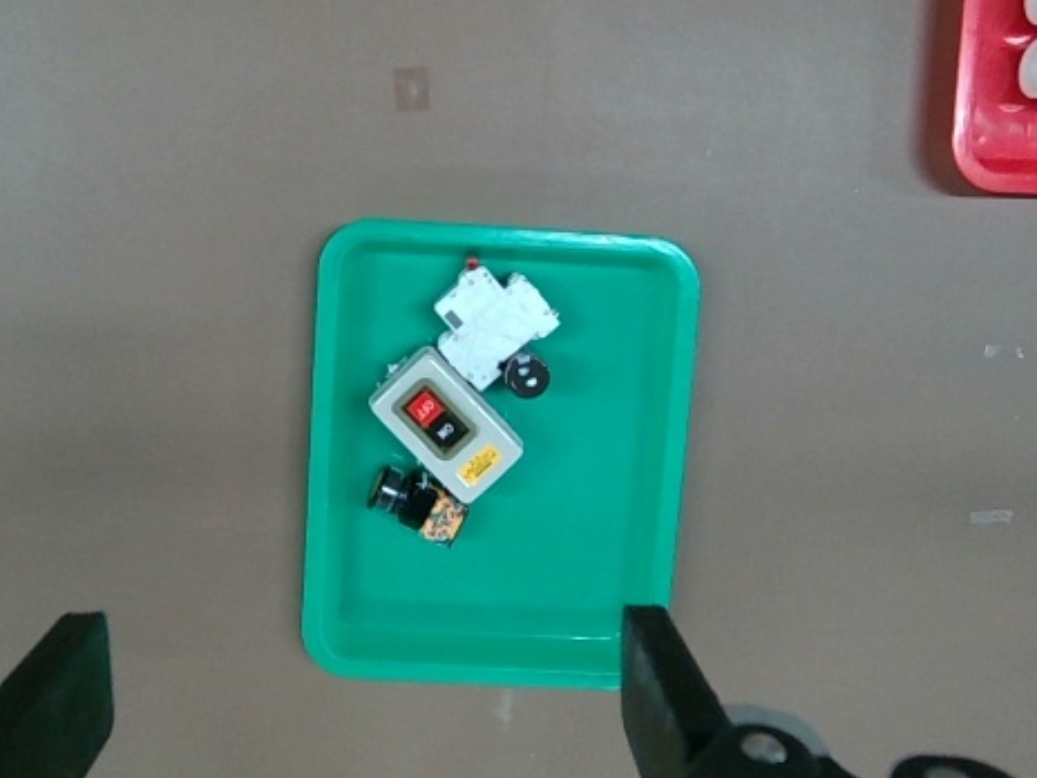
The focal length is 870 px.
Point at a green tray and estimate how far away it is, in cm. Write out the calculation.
Position in the image: (568, 544)
Opposite edges: (488, 681), (511, 228)
Size in the image = sqrt((511 - 488)**2 + (681 - 228)**2) = 454 px
Physical size ~ 32.8 cm
Depth = focal length * physical size / size in the image = 870 * 32.8 / 454 = 62.9 cm
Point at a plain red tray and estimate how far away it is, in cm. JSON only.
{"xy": [1015, 144], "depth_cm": 61.4}
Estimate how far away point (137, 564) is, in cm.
64.4
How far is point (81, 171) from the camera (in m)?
0.61
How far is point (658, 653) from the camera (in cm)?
13.0
